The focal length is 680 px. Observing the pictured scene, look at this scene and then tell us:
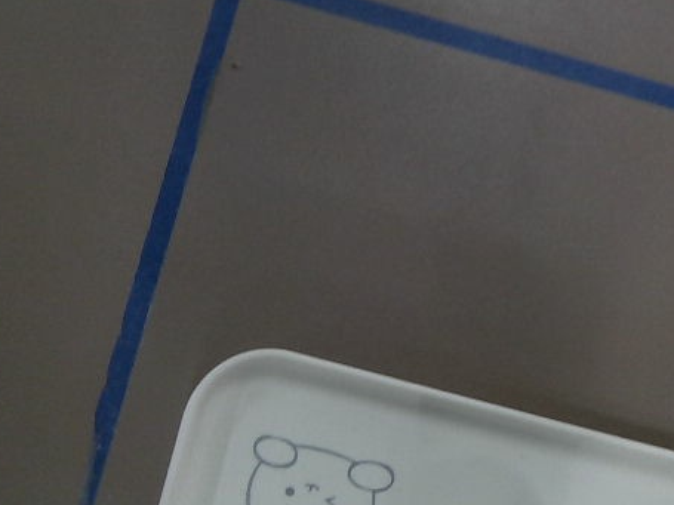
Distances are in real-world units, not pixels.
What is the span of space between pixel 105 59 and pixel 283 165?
0.08m

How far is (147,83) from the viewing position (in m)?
0.29

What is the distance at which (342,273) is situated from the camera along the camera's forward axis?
11.23 inches

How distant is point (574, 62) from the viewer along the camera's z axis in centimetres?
29.1

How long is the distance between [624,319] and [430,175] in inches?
4.06

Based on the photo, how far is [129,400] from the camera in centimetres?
28.1

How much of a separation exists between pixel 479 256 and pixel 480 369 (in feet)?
0.16

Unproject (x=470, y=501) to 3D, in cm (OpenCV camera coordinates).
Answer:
(5.5, 10.3, 27.4)

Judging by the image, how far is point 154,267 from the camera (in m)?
0.29

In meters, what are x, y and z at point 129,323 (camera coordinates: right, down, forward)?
(-0.084, 0.029, 0.284)

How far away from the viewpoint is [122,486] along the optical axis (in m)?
0.28

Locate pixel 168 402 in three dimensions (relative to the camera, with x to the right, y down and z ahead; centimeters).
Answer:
(-6.9, 6.1, 28.1)

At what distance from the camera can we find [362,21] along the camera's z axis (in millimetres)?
293

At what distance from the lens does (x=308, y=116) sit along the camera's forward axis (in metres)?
0.29

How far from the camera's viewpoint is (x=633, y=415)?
0.918 feet

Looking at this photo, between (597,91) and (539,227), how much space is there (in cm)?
6.4

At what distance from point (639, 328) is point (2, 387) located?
0.870 feet

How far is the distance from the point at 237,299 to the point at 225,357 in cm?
2.4
